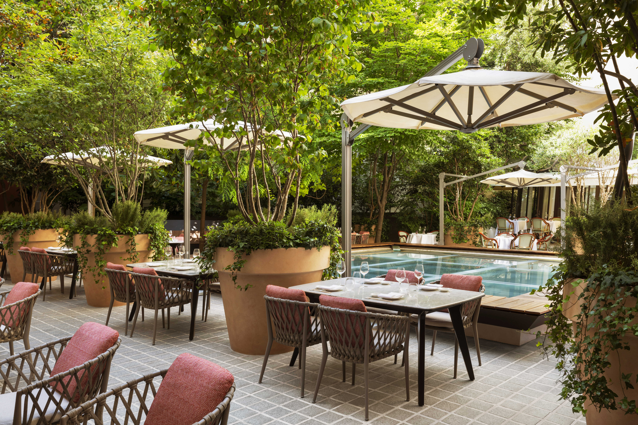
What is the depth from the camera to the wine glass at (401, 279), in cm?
445.5
